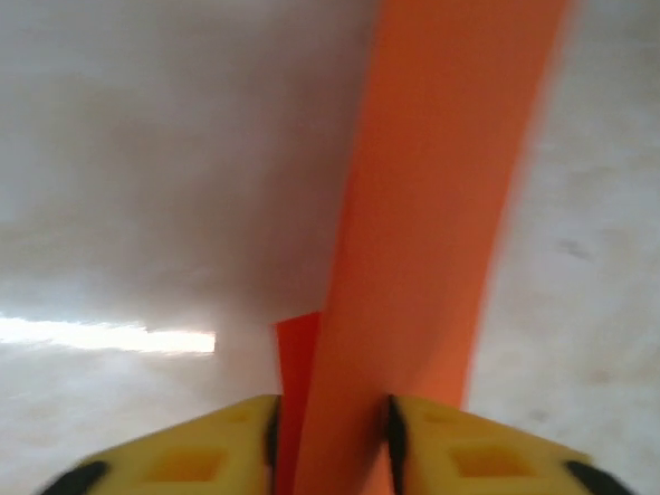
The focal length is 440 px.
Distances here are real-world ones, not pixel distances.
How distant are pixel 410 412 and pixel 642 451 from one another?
7.78 inches

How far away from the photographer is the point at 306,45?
11.2 centimetres

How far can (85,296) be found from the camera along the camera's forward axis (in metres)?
0.114

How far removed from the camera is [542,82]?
0.132 meters

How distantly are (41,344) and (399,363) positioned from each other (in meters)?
0.092

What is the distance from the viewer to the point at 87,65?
0.100m

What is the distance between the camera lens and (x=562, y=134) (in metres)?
0.142

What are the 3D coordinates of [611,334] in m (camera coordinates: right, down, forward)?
(0.115, 0.036, 0.176)

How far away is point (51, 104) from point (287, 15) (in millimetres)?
59

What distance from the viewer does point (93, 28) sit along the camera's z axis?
0.098 m

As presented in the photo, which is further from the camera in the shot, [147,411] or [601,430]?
[601,430]

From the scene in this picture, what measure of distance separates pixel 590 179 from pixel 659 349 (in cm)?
9.5

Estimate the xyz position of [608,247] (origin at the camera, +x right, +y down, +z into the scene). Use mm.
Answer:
(104, 0, 162)

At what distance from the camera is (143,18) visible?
10.0cm

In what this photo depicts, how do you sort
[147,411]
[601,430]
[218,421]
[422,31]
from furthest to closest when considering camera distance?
[601,430] → [147,411] → [422,31] → [218,421]

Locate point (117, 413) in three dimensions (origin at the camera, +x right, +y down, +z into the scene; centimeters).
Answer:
(-6.1, 4.8, 12.5)

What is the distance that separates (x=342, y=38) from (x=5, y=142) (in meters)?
0.084

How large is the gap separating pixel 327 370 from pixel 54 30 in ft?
0.307

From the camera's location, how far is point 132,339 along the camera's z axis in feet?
0.395

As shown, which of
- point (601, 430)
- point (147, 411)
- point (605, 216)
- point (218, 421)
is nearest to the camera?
point (218, 421)

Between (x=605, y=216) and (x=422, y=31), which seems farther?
(x=605, y=216)

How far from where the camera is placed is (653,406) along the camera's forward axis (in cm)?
19.8

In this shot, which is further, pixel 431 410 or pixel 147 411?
pixel 147 411
